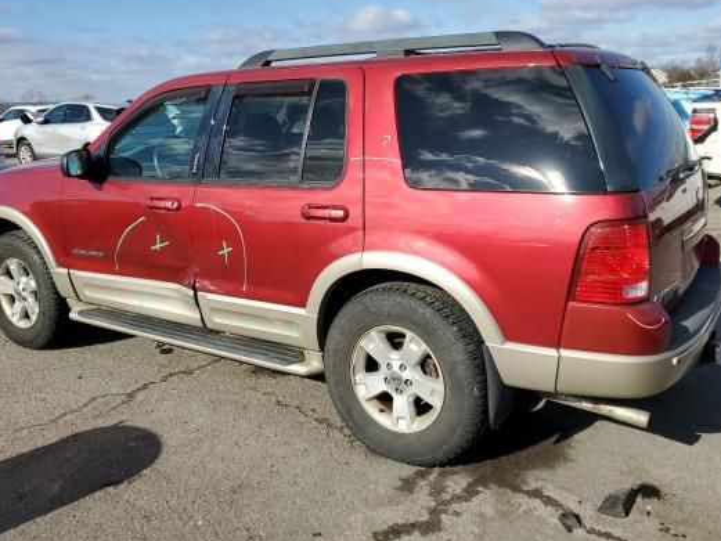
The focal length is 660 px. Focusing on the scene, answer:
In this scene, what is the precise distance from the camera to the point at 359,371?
3.19m

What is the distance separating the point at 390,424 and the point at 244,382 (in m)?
1.31

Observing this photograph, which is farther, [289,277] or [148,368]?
[148,368]

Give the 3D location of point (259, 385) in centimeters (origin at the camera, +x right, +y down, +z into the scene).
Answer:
(-62, 71, 409)

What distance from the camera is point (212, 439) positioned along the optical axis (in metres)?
3.44

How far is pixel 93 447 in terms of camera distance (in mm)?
3382

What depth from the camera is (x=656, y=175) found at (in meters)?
2.74

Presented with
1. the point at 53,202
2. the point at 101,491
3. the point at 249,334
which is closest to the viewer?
the point at 101,491

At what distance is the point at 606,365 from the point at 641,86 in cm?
140

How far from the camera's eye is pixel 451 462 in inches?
123

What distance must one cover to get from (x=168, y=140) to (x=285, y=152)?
95 centimetres

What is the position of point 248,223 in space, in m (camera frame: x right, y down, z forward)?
(-0.58, -0.24, 3.39)

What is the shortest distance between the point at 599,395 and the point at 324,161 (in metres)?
1.63

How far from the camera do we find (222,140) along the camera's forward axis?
3.61 m

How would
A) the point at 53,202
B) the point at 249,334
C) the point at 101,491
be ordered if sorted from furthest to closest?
1. the point at 53,202
2. the point at 249,334
3. the point at 101,491

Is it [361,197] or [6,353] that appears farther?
[6,353]

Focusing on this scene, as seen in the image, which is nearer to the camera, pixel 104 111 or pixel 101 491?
pixel 101 491

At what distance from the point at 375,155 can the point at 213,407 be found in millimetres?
1776

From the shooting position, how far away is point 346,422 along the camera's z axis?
3.30 metres

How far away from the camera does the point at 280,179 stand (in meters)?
3.34

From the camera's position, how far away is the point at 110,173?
13.4 ft

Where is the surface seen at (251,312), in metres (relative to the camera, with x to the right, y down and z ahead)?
(-0.58, 0.22, 3.52)

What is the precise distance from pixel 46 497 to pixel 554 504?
222cm
